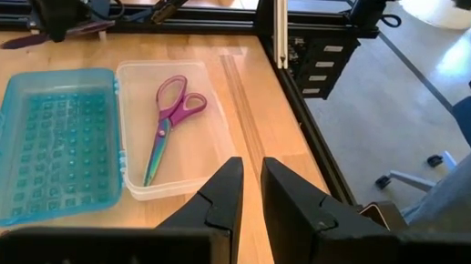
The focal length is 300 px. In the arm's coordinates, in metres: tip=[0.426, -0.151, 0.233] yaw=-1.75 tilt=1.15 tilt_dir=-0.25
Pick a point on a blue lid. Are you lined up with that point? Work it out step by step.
Blue lid: pixel (51, 159)
Going straight down, the gripper lands: below the picture
Gap right in the picture ≈ -0.186 m
Gap up in the picture ≈ 0.154 m
Picture right, in the arm's axes = (cos(yaw), sin(yaw)) = (cos(-1.75), sin(-1.75)) = (-0.178, -0.984)
Picture up, in the arm's axes = (-sin(yaw), cos(yaw)) = (0.984, -0.178)
Move = gap right * picture right + gap up * picture up = -0.186 * (-0.178, -0.984) + 0.154 * (0.984, -0.178) = (0.185, 0.156) m
New position = tip + move = (0.426, -0.151) + (0.185, 0.156) = (0.611, 0.005) m
Length of the move = sqrt(0.185^2 + 0.156^2) = 0.242 m
Lined up (within 0.02 m)? 0.242 >= 0.02, so no
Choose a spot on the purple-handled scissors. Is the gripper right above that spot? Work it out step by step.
Purple-handled scissors: pixel (180, 104)
Going straight down, the gripper lands: below the picture
Gap right in the picture ≈ -0.044 m
Gap up in the picture ≈ 0.270 m
Picture right, in the arm's axes = (cos(yaw), sin(yaw)) = (cos(-1.75), sin(-1.75)) = (-0.178, -0.984)
Picture up, in the arm's axes = (-sin(yaw), cos(yaw)) = (0.984, -0.178)
Move = gap right * picture right + gap up * picture up = -0.044 * (-0.178, -0.984) + 0.270 * (0.984, -0.178) = (0.274, -0.005) m
New position = tip + move = (0.426, -0.151) + (0.274, -0.005) = (0.700, -0.156) m
Length of the move = sqrt(0.274^2 + (-0.005)^2) = 0.274 m
Lined up (within 0.02 m)? 0.274 >= 0.02, so no
